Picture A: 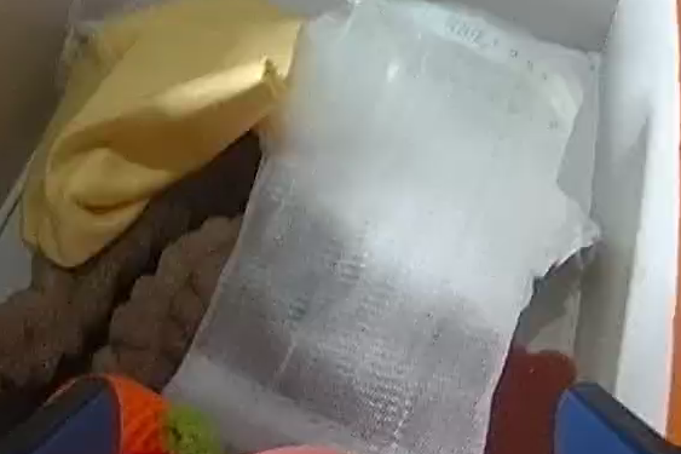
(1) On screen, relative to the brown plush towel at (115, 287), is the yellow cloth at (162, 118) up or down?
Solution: up
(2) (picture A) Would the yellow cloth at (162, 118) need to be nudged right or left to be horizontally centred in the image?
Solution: right
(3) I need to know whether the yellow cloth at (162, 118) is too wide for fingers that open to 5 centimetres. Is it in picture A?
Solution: yes
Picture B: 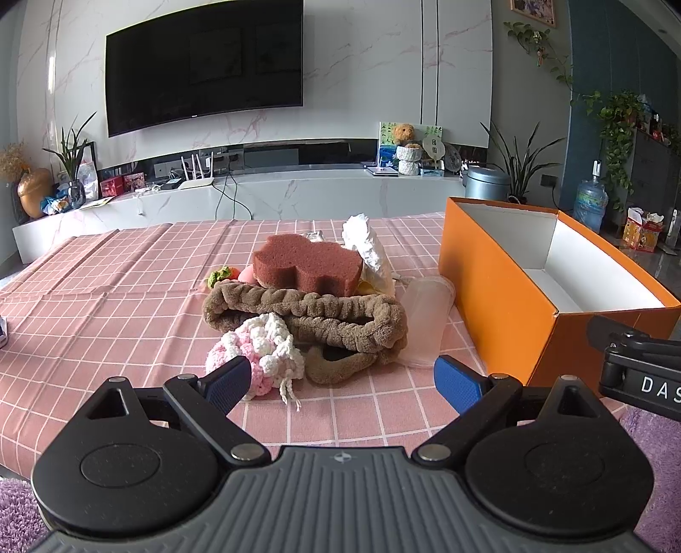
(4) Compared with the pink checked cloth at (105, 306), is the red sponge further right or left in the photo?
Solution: right
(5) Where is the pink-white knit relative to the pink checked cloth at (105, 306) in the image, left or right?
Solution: right
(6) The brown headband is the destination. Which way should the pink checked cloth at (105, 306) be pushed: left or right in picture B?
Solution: right
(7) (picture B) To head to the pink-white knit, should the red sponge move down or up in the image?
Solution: down
